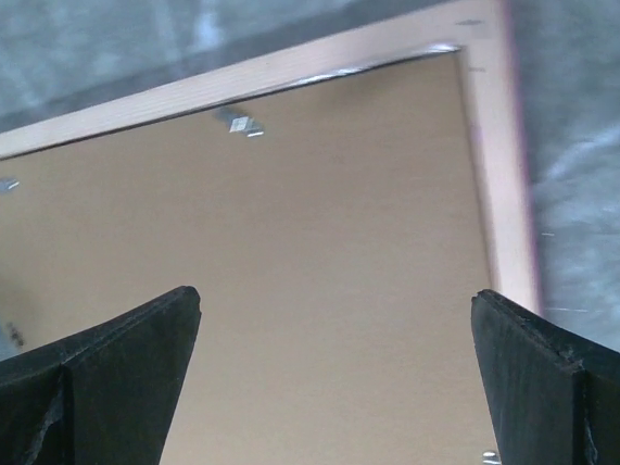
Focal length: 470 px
**Question:** Now find how far the surface at x=485, y=324 is from the surface at x=378, y=227.
**Answer:** 0.115 metres.

**Question:** Which one is closer up, the surface at x=431, y=453 or the surface at x=485, y=324?
**Answer:** The surface at x=485, y=324.

**Question:** Where along the depth axis is the surface at x=378, y=227, counting from the camera?
**Answer:** 0.239 metres.

**Question:** What depth does the camera see the surface at x=74, y=311 at?
**Answer:** 0.384 metres.

**Question:** Okay, the surface at x=536, y=202 versus the surface at x=77, y=371: which one's closer to the camera?
**Answer:** The surface at x=77, y=371.

